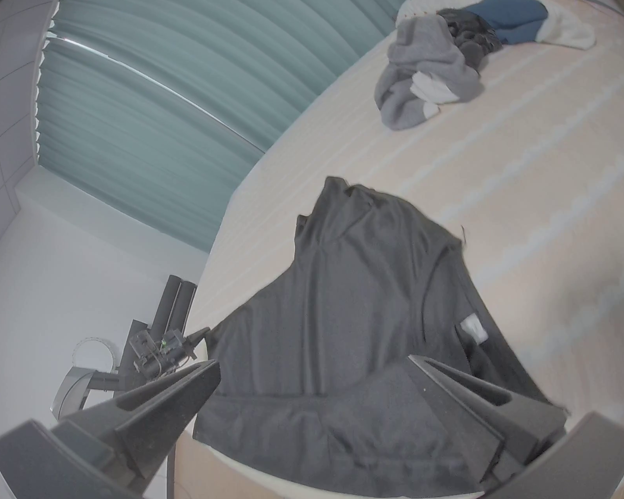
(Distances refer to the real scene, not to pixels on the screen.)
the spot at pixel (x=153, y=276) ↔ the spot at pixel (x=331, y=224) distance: 248.7cm
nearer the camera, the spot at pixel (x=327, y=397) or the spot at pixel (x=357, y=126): The spot at pixel (x=327, y=397)
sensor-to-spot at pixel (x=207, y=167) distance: 163.8cm
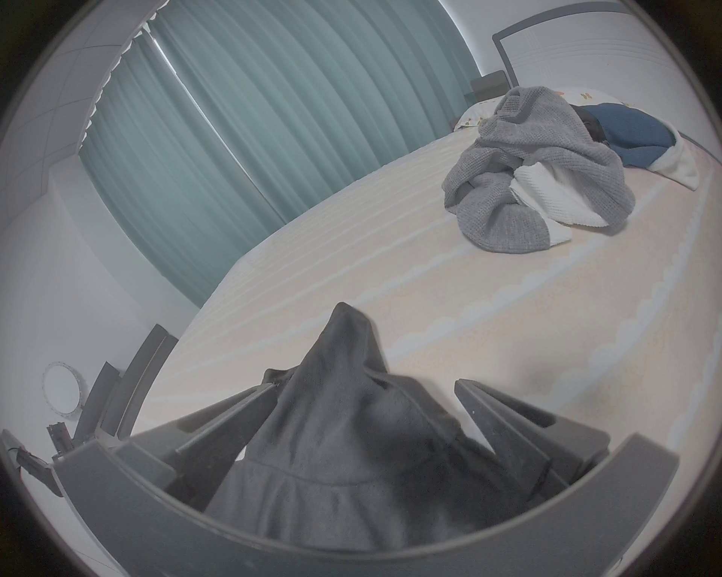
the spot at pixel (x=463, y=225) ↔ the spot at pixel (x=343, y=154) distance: 121.6cm
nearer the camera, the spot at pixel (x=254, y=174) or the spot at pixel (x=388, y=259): The spot at pixel (x=388, y=259)
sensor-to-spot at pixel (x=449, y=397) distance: 10.5cm
